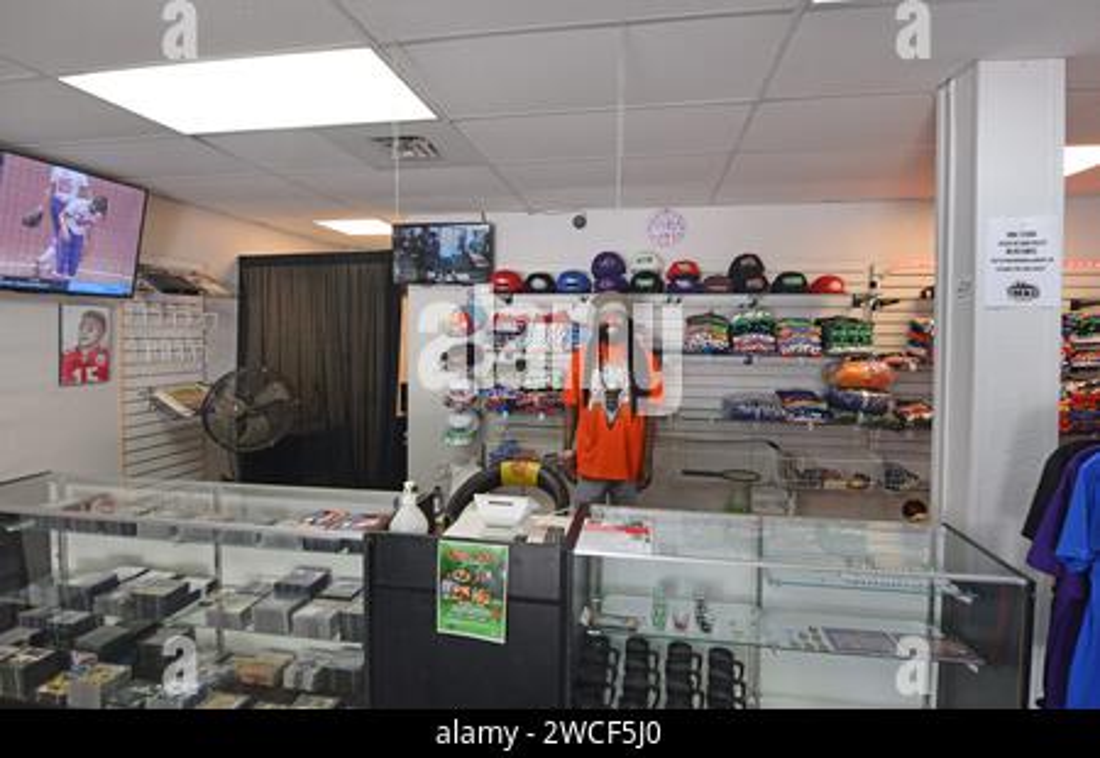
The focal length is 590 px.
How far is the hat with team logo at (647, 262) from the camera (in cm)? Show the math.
Edges: (631, 262), (665, 264)
Real size ≈ 24.0 cm
Apparent size = √((665 − 631)² + (264 − 262)²) = 34 px
Distance from the camera = focal length × real size / apparent size = 590 × 24.0 / 34 = 416.5 cm
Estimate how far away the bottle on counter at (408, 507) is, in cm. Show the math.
Edges: (408, 480), (408, 534)
Real size ≈ 17.1 cm
Apparent size = 534 − 480 = 54 px
Distance from the camera = focal length × real size / apparent size = 590 × 17.1 / 54 = 186.8 cm
